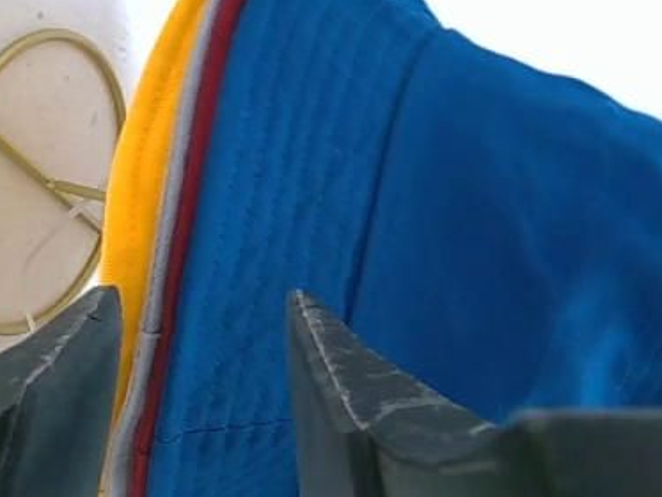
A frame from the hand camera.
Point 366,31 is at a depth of 8.5 inches.
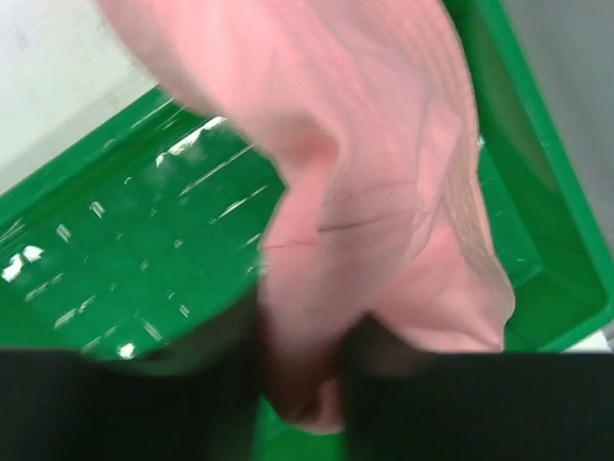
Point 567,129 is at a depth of 10.8 inches.
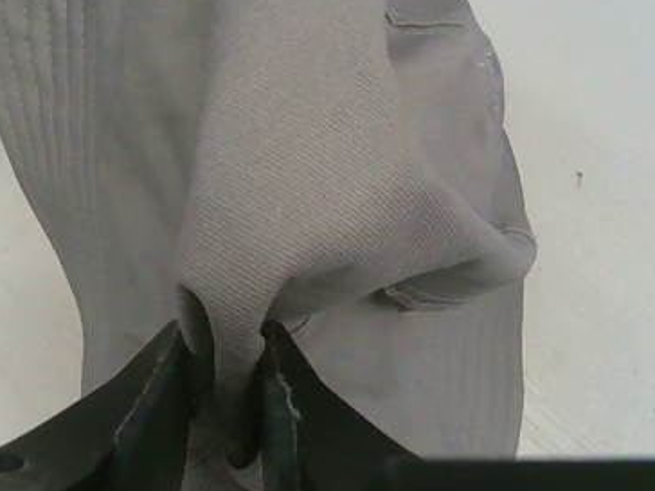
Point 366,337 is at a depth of 7.5 inches.
